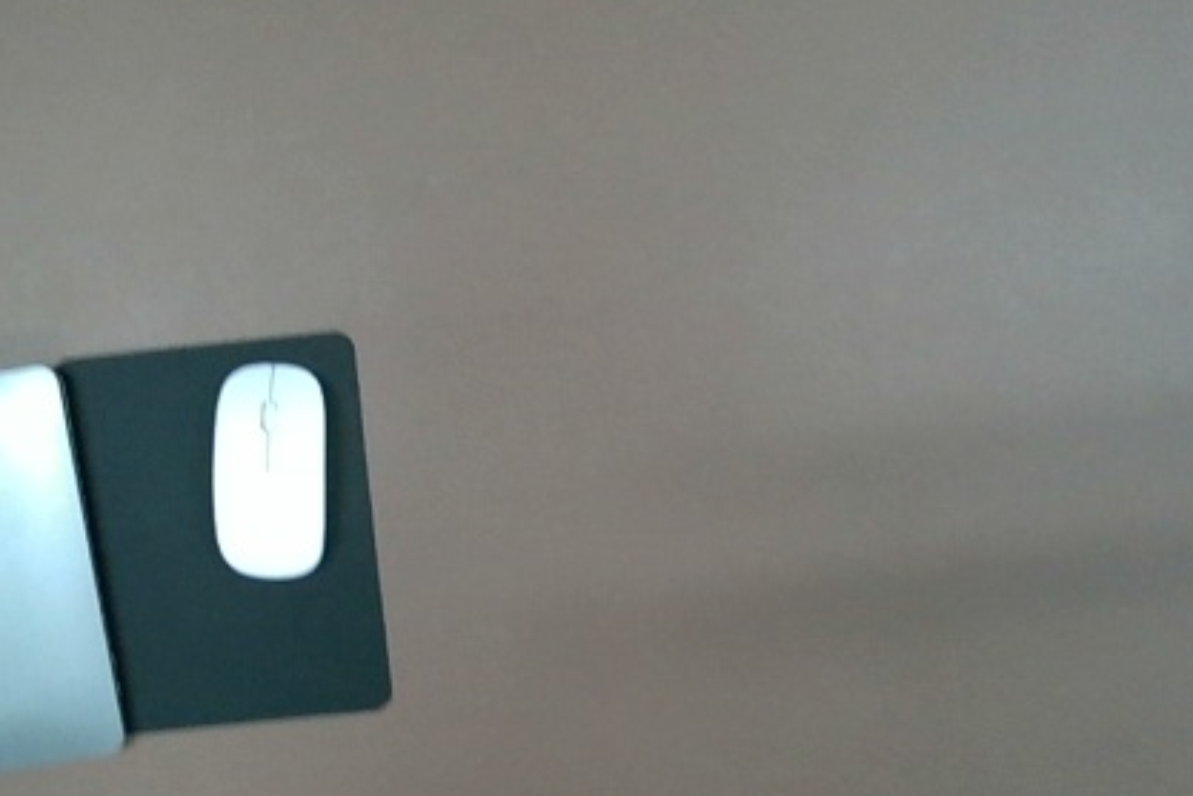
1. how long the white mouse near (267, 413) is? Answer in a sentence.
The length of the white mouse near (267, 413) is about 4.5 inches.
